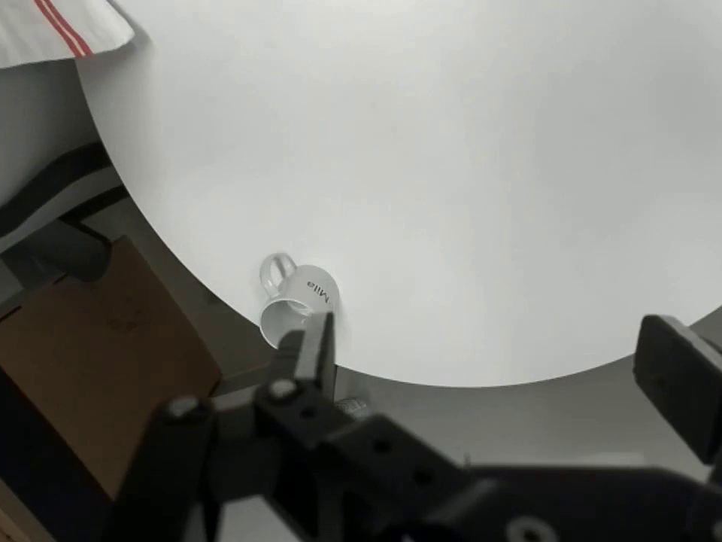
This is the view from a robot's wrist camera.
From the lens, the point at [259, 107] is about 66.1cm away.
The actual distance between the point at [259, 107] and the point at [511, 508] is close to 64.4cm.
The estimated depth of the point at [499, 324] from the camera is 73.6cm.
The point at [511, 508] sits 7.5cm from the camera.
Measured from the camera, the point at [582, 400] is 104.1cm away.
